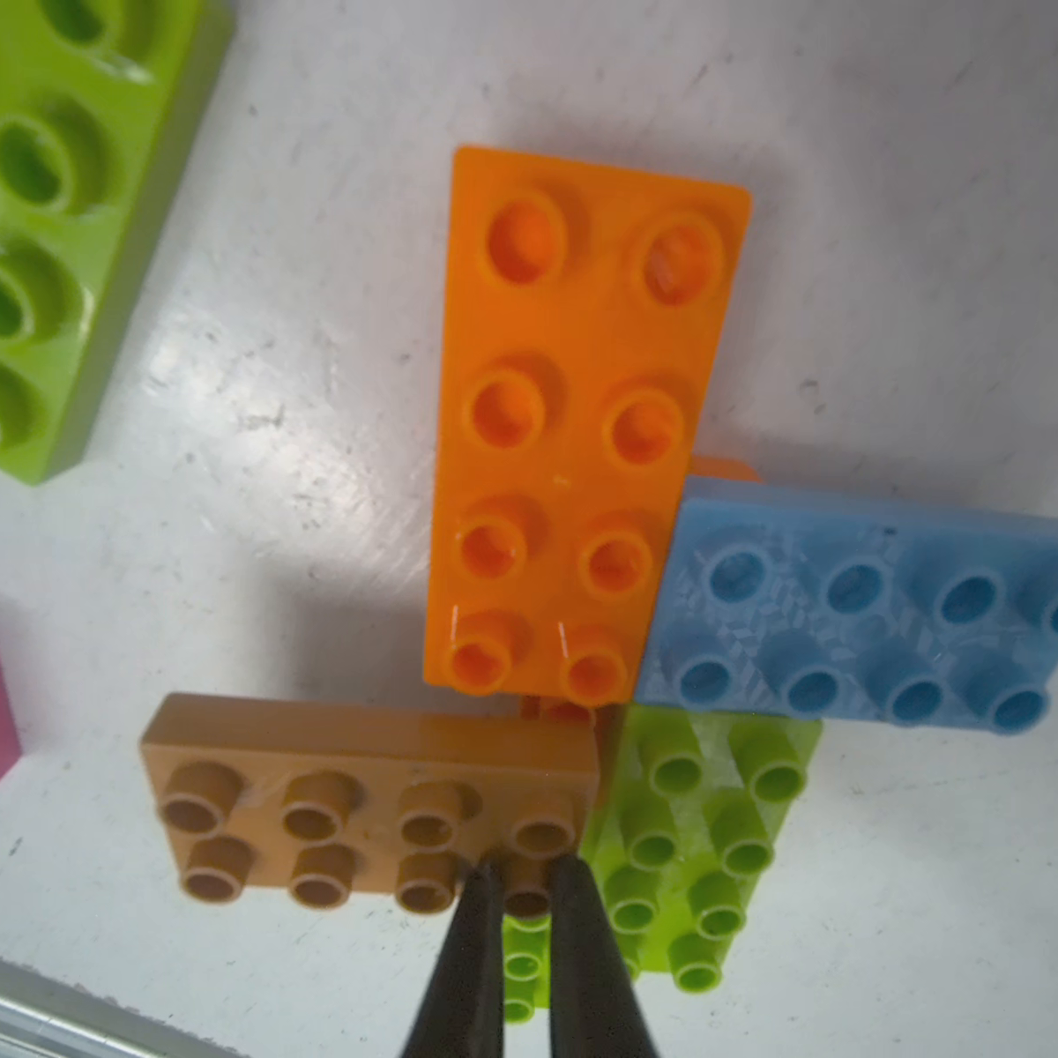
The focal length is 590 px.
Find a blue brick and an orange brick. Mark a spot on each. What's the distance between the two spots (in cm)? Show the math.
Blue brick: at (884, 631), depth ≈ 8.7 cm
Orange brick: at (584, 430), depth ≈ 7.7 cm
Difference across the image ≈ 5.3 cm
Depth difference = 8.7 − 7.7 = 1.0 cm
Total distance = √(difference across the image² + depth difference²) = √(5.3² + 1.0²) = 5.4 cm
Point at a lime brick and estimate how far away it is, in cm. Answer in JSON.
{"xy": [710, 843], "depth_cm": 10.2}
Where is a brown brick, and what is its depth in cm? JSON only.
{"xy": [370, 805], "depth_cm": 9.1}
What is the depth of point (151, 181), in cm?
7.3
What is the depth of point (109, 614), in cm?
10.5
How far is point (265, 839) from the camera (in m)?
0.095
